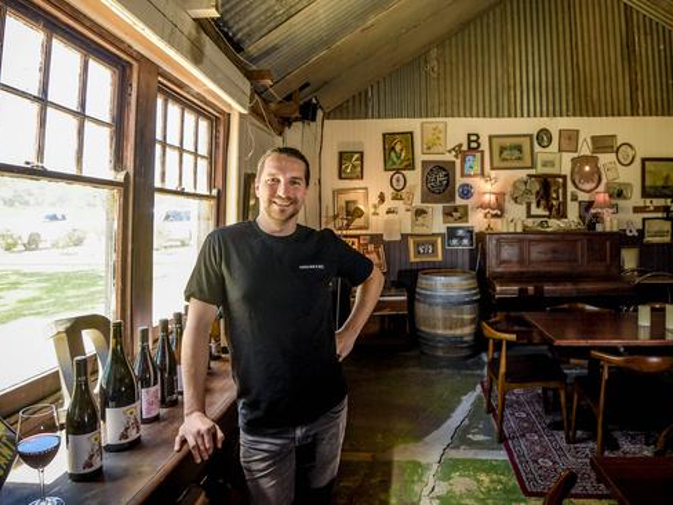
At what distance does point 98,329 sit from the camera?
1784 mm

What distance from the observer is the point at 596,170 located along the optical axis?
6.44 meters

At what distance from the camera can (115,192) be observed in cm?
223

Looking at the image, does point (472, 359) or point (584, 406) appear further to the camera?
point (472, 359)

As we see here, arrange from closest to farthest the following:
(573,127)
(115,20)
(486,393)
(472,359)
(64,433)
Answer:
(64,433) → (115,20) → (486,393) → (472,359) → (573,127)

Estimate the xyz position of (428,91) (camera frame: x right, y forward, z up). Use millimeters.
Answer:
(1445, 6634, 2530)

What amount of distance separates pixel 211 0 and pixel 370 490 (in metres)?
3.17

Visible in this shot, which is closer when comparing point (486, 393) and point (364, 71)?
point (486, 393)

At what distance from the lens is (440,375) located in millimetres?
4906

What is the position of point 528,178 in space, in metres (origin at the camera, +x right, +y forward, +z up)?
(2.95, 6.45, 1.13)

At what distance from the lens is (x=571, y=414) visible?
11.2ft

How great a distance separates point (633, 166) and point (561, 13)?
2.61 metres

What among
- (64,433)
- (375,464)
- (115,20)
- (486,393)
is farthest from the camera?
(486,393)

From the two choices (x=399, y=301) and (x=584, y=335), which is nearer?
(x=584, y=335)

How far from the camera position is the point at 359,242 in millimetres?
6587

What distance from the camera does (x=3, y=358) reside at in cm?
161

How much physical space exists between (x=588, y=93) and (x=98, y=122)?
6.95m

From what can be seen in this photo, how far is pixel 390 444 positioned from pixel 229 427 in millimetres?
1799

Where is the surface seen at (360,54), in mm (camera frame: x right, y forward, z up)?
(290, 5048, 2369)

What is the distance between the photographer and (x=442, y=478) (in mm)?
2910

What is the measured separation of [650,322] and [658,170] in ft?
13.5

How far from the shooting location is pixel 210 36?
2.77 metres

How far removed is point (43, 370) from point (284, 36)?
288 cm
